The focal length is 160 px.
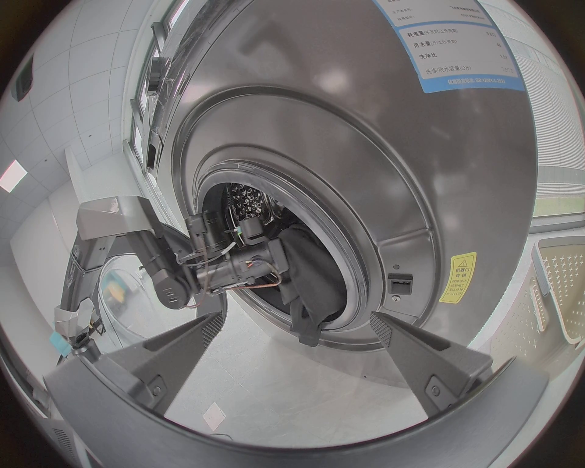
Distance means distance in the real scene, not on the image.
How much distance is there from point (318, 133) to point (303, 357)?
0.654 meters

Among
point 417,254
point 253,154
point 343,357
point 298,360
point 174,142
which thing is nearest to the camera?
point 417,254

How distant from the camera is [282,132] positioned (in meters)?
0.101

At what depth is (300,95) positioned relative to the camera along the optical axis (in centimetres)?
7.7

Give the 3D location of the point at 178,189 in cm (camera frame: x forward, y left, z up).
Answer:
(26.4, 22.6, 8.7)

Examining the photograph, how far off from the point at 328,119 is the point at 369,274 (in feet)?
0.419

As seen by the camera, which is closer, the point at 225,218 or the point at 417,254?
the point at 417,254

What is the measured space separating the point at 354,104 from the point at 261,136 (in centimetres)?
7.5

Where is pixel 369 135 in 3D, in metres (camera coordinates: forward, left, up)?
(0.072, -0.041, 0.053)

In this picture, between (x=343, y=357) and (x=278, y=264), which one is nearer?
(x=278, y=264)

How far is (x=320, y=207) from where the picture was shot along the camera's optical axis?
12.3 centimetres

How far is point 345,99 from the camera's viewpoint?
6.6 cm

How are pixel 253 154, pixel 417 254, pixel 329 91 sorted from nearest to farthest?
pixel 329 91 < pixel 417 254 < pixel 253 154

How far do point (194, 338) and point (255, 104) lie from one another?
6.06 inches

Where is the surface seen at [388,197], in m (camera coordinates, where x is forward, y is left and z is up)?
(0.088, -0.059, 0.022)

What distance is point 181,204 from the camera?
29.6 centimetres

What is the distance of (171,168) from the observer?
228 millimetres

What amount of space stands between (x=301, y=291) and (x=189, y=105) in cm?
26.7

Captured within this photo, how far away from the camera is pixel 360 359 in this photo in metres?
0.256

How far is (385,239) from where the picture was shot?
0.352ft

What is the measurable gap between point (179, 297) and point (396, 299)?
10.69 inches

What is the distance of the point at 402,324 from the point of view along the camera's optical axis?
6.8 centimetres

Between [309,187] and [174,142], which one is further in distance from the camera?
[174,142]
